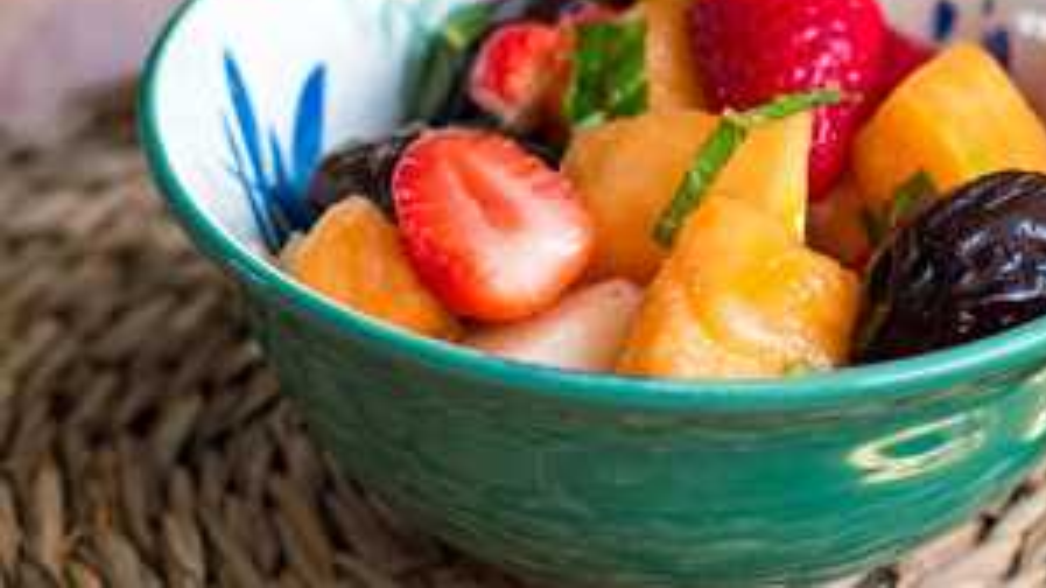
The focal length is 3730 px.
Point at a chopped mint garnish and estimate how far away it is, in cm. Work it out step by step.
Pixel: (725, 152)
Edges: (652, 229), (841, 92)
Apparent span = √((841 − 652)² + (229 − 92)²) = 233 px
True span ≈ 3.1 cm
Depth = focal length × true span ÷ apparent span = 3730 × 3.1 ÷ 233 = 49.6 cm
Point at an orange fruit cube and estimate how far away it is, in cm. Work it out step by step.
Pixel: (365, 271)
Edges: (313, 229), (460, 334)
Apparent span = √((460 − 313)² + (334 − 229)²) = 181 px
True span ≈ 2.3 cm
Depth = focal length × true span ÷ apparent span = 3730 × 2.3 ÷ 181 = 47.4 cm
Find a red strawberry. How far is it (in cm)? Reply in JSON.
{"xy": [788, 33], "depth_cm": 52.0}
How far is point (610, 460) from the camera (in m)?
0.460
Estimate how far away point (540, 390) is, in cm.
44.7
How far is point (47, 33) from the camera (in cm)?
65.4
